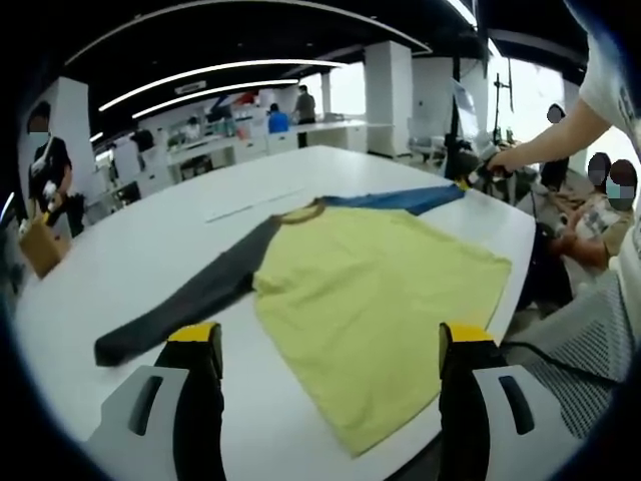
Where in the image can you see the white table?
[120, 250]

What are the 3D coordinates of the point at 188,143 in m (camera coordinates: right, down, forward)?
(-3.529, -2.319, 4.116)

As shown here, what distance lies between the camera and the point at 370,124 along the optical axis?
3.21 metres

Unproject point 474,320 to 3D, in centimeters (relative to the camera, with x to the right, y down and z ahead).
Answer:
(18.6, 10.8, 21.1)

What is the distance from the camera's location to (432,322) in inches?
8.69

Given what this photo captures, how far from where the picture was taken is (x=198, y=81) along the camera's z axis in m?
3.91

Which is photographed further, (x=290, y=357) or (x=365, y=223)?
(x=365, y=223)

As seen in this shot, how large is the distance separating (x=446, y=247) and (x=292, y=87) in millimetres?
7028

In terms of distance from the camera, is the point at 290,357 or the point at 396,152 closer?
the point at 290,357

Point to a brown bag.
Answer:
(40,241)

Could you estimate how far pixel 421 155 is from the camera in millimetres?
3286

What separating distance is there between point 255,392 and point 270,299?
12.7 centimetres

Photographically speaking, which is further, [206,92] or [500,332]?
[206,92]

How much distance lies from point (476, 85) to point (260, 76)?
19.047 ft

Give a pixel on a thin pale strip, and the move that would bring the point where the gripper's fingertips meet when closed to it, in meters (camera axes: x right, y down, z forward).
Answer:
(256, 202), offset (-0.190, -0.139, 0.415)

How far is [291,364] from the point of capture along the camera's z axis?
0.19 meters

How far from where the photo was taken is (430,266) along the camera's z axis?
0.30 metres

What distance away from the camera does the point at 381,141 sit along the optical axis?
12.785 feet

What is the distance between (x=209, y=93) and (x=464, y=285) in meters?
7.02

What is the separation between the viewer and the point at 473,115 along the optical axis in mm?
692
